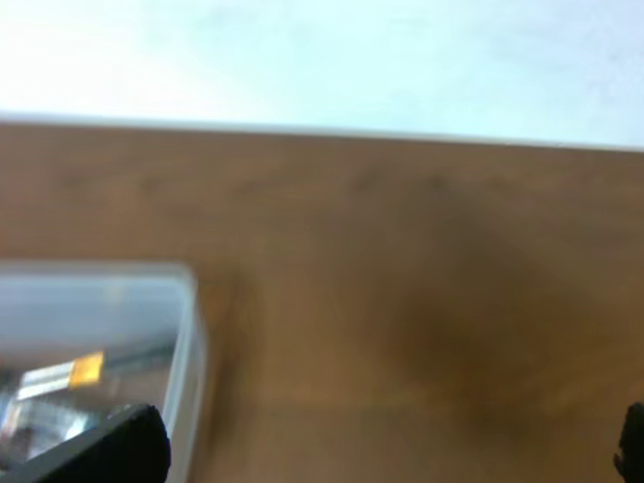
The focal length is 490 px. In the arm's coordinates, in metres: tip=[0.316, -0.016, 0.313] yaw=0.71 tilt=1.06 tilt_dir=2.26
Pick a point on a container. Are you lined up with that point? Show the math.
Container: pixel (29, 313)
Where the gripper would land if lowered straight down: below the picture
Offset right in the picture: about -0.281 m
Offset up in the picture: about 0.168 m
Picture right, in the arm's axes = (cos(yaw), sin(yaw)) = (cos(0.71), sin(0.71)) = (0.758, 0.652)
Picture up, in the arm's axes = (-sin(yaw), cos(yaw)) = (-0.652, 0.758)
Move = offset right * picture right + offset up * picture up = -0.281 * (0.758, 0.652) + 0.168 * (-0.652, 0.758) = (-0.323, -0.056) m
New position = tip + move = (0.316, -0.016) + (-0.323, -0.056) = (-0.007, -0.072) m
Length of the move = sqrt((-0.323)^2 + (-0.056)^2) = 0.328 m
Lined up (within 0.02 m)? 0.328 >= 0.02, so no
